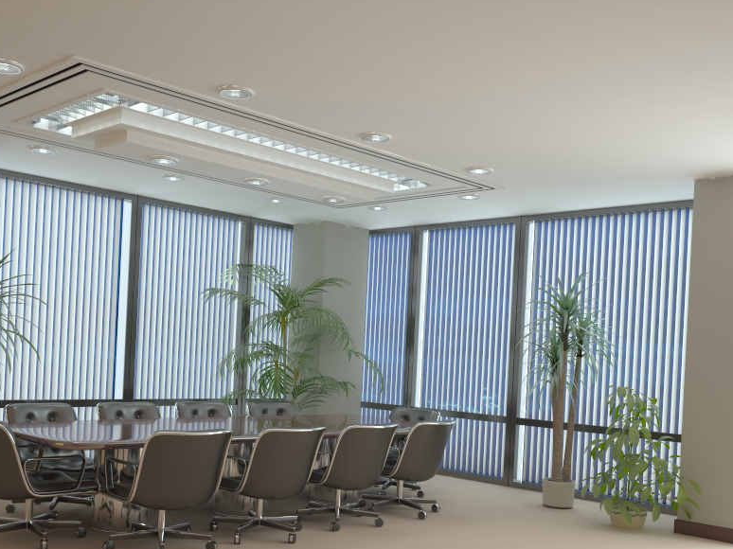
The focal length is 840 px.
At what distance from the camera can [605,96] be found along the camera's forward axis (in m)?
5.28

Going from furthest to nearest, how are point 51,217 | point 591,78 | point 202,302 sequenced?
point 202,302 → point 51,217 → point 591,78

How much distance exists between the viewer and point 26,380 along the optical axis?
828 centimetres

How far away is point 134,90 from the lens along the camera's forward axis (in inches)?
216

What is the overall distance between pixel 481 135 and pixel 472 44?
5.94 ft

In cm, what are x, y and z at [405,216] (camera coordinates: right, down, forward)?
(45, -67, 991)

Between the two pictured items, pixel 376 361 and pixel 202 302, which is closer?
pixel 202 302

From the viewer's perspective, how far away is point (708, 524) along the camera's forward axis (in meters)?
6.99

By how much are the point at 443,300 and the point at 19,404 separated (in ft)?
17.6

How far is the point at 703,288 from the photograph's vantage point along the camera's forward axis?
7.28 meters

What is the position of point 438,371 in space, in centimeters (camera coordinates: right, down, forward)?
(88, 120, 1027)

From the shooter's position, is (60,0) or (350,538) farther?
(350,538)

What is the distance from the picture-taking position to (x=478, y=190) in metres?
8.23

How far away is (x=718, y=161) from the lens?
267 inches

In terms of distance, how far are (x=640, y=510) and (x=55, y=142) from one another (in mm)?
5957

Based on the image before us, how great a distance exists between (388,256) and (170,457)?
610 centimetres

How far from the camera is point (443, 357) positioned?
1024cm

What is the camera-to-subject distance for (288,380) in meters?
10.0

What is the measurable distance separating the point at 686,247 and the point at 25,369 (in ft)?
22.0

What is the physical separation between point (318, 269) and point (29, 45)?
602cm

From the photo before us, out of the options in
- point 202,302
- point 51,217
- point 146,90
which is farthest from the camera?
point 202,302

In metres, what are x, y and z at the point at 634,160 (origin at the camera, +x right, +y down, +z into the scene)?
(2.11, -0.89, 6.85)

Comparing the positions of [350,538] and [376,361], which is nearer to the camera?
[350,538]
